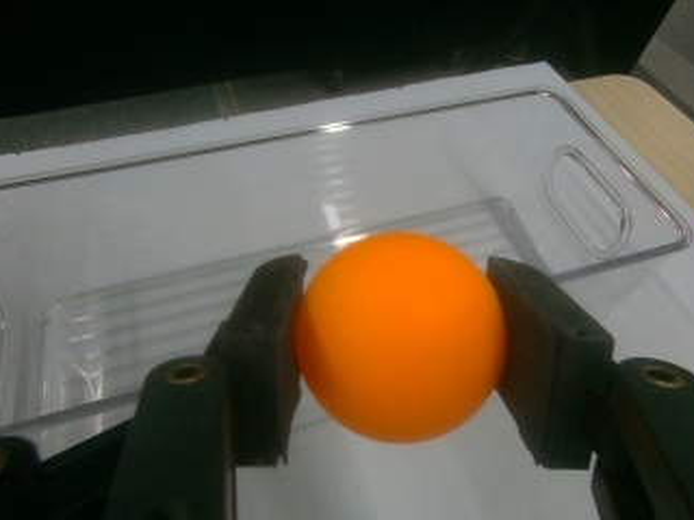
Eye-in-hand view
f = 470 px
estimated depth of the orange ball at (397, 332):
68 mm
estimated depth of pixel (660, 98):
378 mm
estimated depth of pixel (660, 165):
328 mm
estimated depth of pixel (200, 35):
1178 mm
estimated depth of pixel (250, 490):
181 mm
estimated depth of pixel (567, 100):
212 mm
